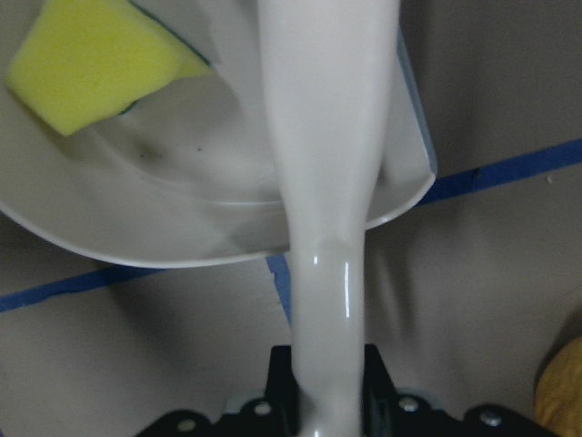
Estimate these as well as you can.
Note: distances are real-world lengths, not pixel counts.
- spatial distance the spot at (101, 297) to the spot at (97, 274): 14 millimeters
- dist the spot at (235, 81) to the spot at (516, 338): 178 millimeters
- distance camera to the spot at (405, 378): 219 millimeters
- depth to the spot at (235, 81): 184 millimeters
- distance from the spot at (405, 378) to the spot at (212, 218): 129 millimeters
- range to the spot at (101, 297): 234 millimeters
- depth reading for the spot at (97, 274): 230 millimeters
